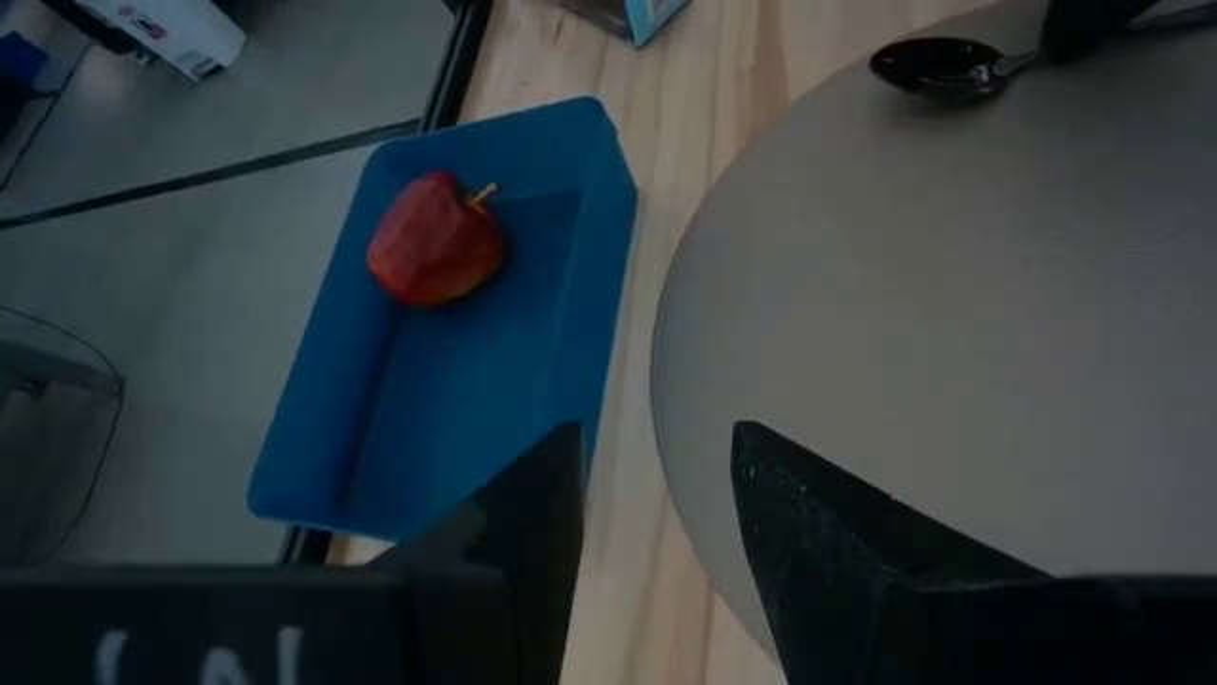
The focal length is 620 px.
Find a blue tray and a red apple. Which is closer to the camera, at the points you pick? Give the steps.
Blue tray: pixel (447, 326), depth ≈ 41.9 cm
Red apple: pixel (436, 240), depth ≈ 37.7 cm
Compare the depths: 37.7 < 41.9
Closer to the camera: red apple
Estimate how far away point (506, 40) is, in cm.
52.8
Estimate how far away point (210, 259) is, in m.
2.162
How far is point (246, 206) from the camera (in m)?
2.204
